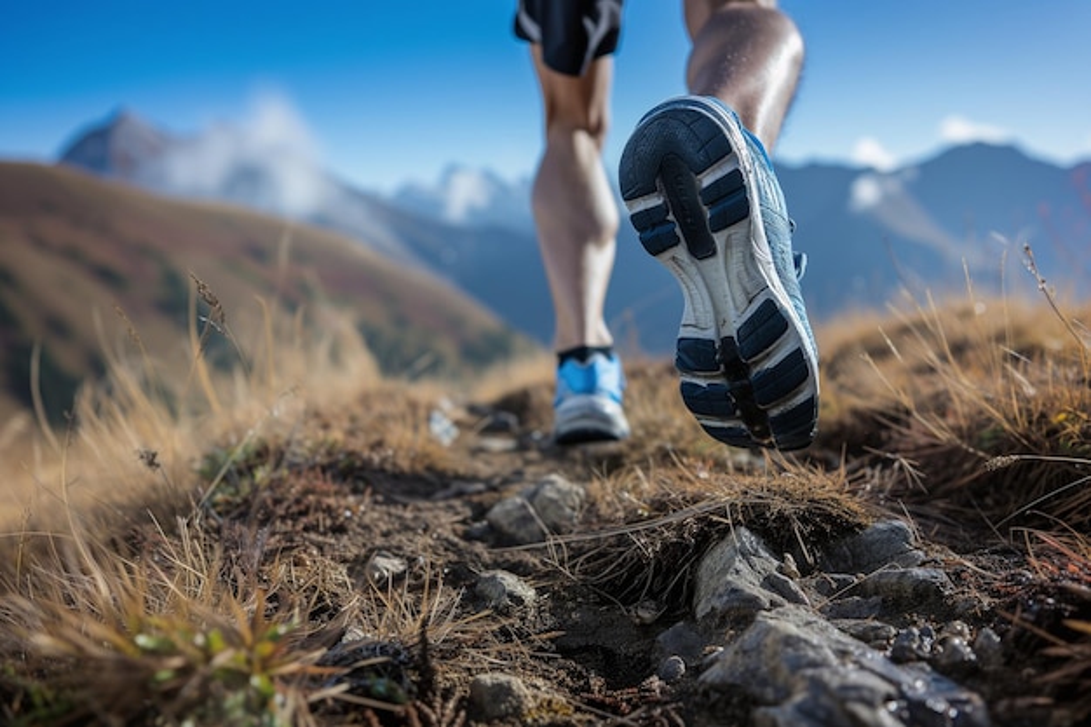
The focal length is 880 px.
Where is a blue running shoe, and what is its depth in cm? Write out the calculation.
Location: (727, 271)
Edges: (675, 100), (779, 448)
Apparent size = √((779 − 675)² + (448 − 100)²) = 363 px
Physical size ≈ 28.5 cm
Depth = focal length × physical size ÷ apparent size = 880 × 28.5 ÷ 363 = 69.1 cm
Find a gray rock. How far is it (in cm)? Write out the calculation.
Location: (874, 550)
Edges: (819, 562), (914, 541)
Apparent size = √((914 − 819)² + (562 − 541)²) = 97 px
Physical size ≈ 7.7 cm
Depth = focal length × physical size ÷ apparent size = 880 × 7.7 ÷ 97 = 69.9 cm
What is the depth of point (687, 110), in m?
0.680
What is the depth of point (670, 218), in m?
0.706
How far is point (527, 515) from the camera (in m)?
0.883
